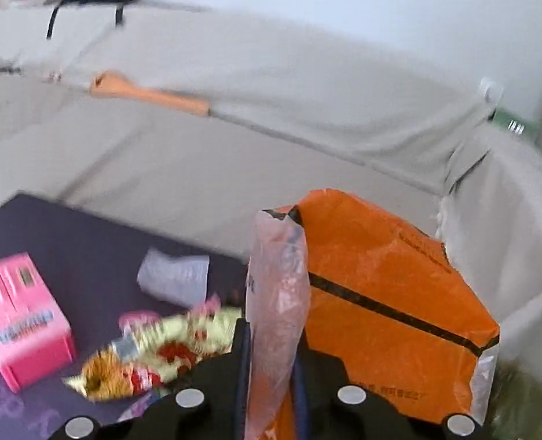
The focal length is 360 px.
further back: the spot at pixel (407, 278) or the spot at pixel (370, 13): the spot at pixel (370, 13)
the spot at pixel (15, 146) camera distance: 644 mm
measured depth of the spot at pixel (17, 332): 215 mm
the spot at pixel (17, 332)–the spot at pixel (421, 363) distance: 277 mm
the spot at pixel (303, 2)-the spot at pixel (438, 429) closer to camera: the spot at pixel (438, 429)
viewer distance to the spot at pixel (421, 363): 139 mm
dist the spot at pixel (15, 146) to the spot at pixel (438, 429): 874 mm
